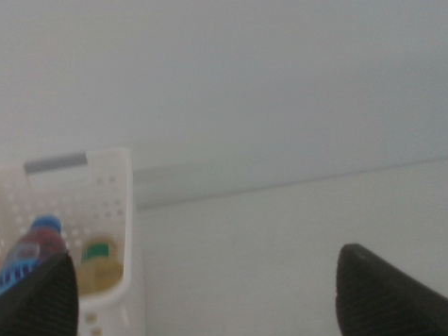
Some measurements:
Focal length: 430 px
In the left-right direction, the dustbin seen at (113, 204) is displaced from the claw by 10.3 cm to the left.
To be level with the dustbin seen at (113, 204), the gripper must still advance 38.2 cm.
